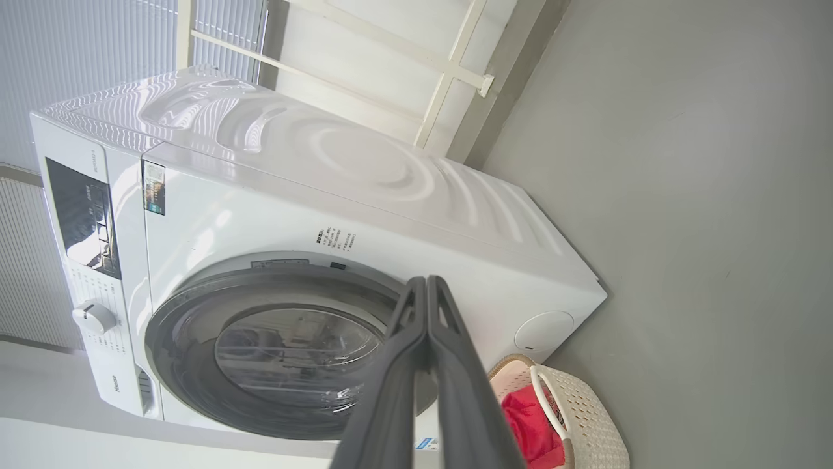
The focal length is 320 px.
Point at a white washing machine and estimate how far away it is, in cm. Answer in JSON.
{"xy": [252, 219], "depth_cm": 40.6}
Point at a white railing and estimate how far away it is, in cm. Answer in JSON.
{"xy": [446, 64], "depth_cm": 119.8}
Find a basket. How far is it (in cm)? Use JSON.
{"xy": [594, 445], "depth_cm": 42.7}
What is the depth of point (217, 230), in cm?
40.8
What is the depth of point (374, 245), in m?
0.438
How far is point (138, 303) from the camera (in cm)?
47.6
